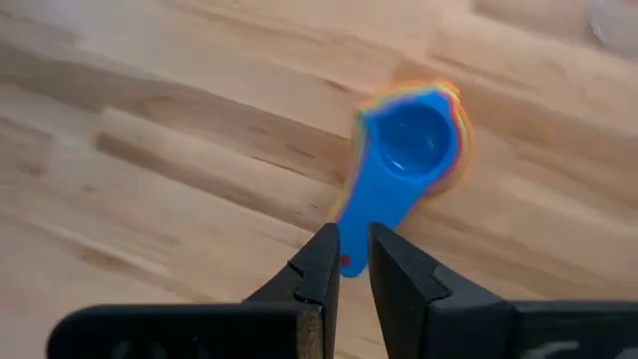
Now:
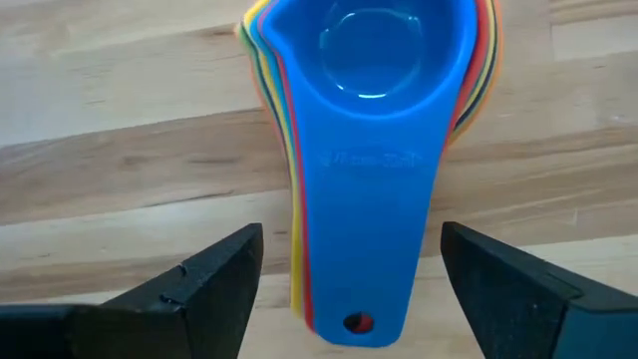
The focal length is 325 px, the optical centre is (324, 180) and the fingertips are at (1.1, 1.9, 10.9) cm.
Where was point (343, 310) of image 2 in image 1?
[342, 250]
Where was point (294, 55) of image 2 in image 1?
[378, 134]
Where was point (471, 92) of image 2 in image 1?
[439, 184]
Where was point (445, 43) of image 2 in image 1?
[440, 159]
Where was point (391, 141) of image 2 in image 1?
[399, 187]
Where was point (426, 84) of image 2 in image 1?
[424, 171]
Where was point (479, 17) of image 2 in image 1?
[458, 154]
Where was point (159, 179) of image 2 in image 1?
[265, 146]
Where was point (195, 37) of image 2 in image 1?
[321, 81]
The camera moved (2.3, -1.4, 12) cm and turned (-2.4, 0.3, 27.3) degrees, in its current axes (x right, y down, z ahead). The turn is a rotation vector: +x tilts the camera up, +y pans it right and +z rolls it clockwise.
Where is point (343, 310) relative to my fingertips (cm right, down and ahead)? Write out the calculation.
In image 1: (342, 250)
Lens distortion: small
Corrected for the turn = (342, 250) rotated by (2.4, -0.3, -27.3) degrees = (367, 221)
Disparity in y = 221 - 310 = -89 px
Pixels from centre = 221 - 180 = 41 px
Depth = (focal length * move down - pixels from centre * move ahead) / disparity = (325 * (-1.4) - 41 * 12) / (-89) = (-455 - 492) / (-89) = -947 / (-89) = 10.6 cm
Right of the camera = (x - centre x) * depth / focal length = (343 - 324) * 10.6 / 325 = 0.6 cm
Down from the camera = (y - centre y) * depth / focal length = (310 - 180) * 10.6 / 325 = 4.2 cm
Offset = (right, down, depth) - fingertips = (0.6, 4.2, 10.6) - (1.1, 1.9, 10.9) = (-0.5, 2.3, -0.3) cm
Between the fingers? no
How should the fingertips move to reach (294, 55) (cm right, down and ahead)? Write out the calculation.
In image 1: (378, 134)
Lens distortion: small
Corrected for the turn = (378, 134) rotated by (2.4, -0.3, -27.3) degrees = (346, 101)
Disparity in x = 346 - 294 = 52 px
Pixels from centre = 346 - 324 = 22 px
Depth = (focal length * move right - pixels from centre * move ahead) / disparity = (325 * 2.3 - 22 * 12) / 52 = (747.5 - 264) / 52 = 483.5 / 52 = 9.3 cm
Right of the camera = (x - centre x) * depth / focal length = (294 - 324) * 9.3 / 325 = -0.9 cm
Down from the camera = (y - centre y) * depth / focal length = (55 - 180) * 9.3 / 325 = -3.6 cm
Offset = (right, down, depth) - fingertips = (-0.9, -3.6, 9.3) - (1.1, 1.9, 10.9) = (-2.0, -5.5, -1.6) cm
Between the fingers? no
